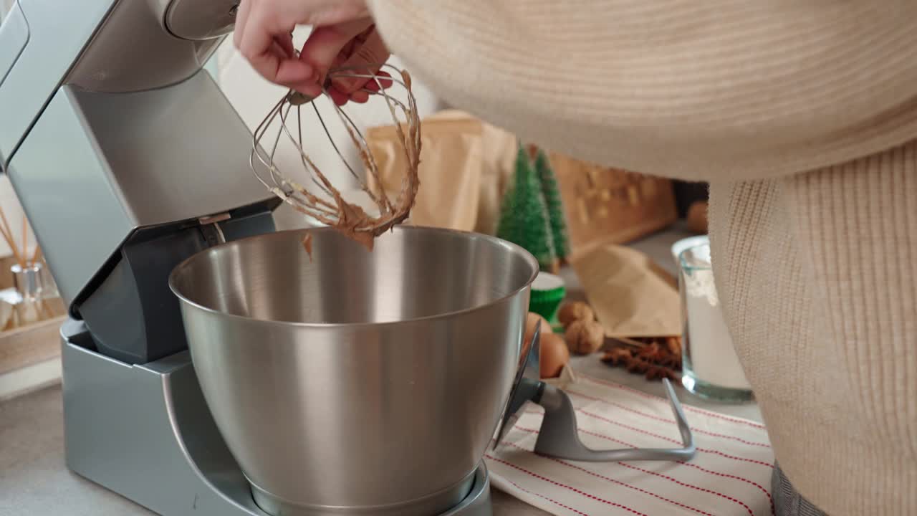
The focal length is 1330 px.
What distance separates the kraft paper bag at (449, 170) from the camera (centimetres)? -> It's roughly 132.4 cm from the lens.
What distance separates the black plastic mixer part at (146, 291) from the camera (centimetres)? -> It's roughly 83.8 cm from the lens.
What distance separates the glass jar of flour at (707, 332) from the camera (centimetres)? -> It's roughly 103.0 cm from the lens.
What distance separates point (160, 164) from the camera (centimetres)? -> It's roughly 83.9 cm from the lens.
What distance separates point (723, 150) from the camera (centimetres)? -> It's roughly 62.5 cm from the lens.
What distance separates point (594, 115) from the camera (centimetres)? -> It's roughly 62.0 cm from the lens.
